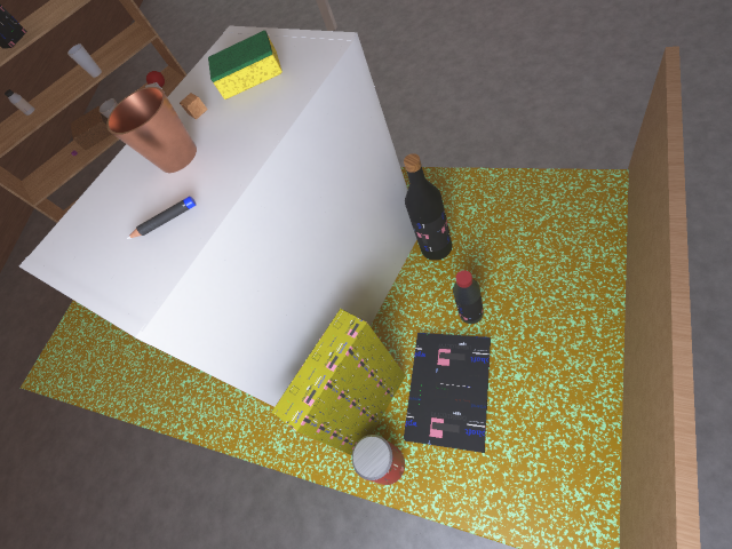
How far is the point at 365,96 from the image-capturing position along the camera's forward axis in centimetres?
71.8

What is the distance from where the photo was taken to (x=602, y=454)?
756 millimetres

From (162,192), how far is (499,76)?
7.784 ft

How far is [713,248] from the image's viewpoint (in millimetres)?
1691

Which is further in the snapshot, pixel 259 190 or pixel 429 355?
pixel 429 355

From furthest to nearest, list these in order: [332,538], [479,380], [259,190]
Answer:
[332,538]
[479,380]
[259,190]

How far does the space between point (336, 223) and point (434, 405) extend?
0.405 metres

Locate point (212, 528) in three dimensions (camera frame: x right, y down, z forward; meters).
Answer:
(-0.605, 1.001, 1.723)

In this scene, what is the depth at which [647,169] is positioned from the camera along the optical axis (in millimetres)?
795

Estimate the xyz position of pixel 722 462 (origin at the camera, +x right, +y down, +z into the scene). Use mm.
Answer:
(1115, 589, 1371)

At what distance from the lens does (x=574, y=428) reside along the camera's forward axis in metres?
0.787

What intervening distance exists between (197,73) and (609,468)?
0.963m

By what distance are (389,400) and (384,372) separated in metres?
0.109

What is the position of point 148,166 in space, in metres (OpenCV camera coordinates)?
(-0.321, -0.159, 0.646)

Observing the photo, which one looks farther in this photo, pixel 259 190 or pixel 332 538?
pixel 332 538

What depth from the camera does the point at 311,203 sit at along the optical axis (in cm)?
68.2

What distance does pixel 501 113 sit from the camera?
234.1cm

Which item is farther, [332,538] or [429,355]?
[332,538]

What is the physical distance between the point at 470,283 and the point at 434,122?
186.4 centimetres

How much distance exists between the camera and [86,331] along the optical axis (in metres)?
1.257

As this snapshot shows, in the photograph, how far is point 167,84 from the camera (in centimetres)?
210.7

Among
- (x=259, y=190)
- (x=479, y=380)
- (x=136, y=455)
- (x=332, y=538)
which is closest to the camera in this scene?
(x=259, y=190)

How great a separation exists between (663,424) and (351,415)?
457 millimetres
